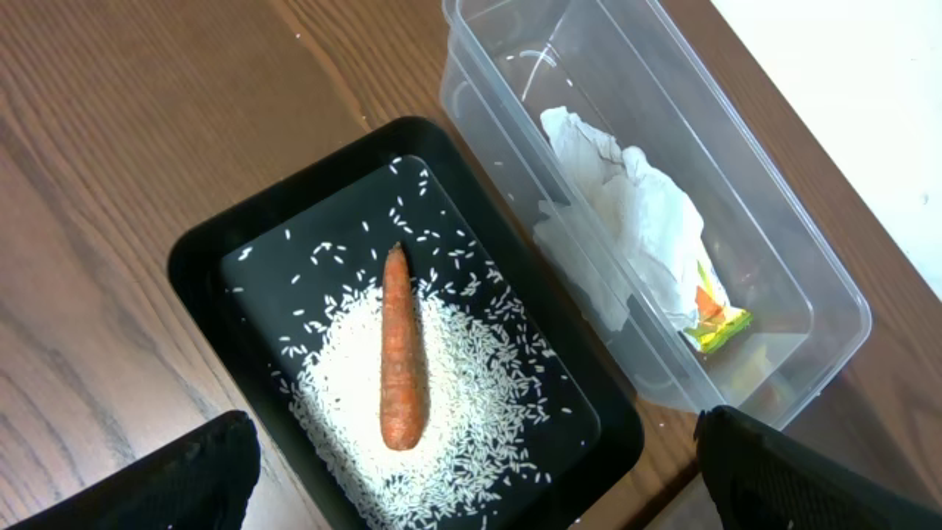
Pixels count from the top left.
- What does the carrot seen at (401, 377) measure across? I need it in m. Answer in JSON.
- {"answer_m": 0.024}
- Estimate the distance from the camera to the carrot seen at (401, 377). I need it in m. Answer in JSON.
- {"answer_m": 0.291}
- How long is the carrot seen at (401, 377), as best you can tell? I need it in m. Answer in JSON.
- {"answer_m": 0.126}
